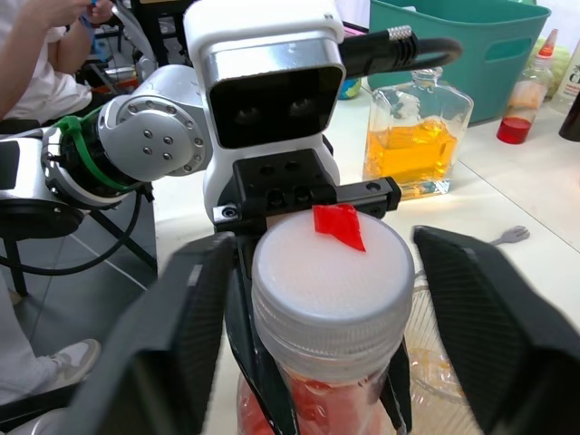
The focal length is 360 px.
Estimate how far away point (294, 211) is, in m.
0.127
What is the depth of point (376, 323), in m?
0.080
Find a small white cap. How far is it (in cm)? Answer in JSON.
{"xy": [333, 301], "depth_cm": 8.1}
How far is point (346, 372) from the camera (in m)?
0.086
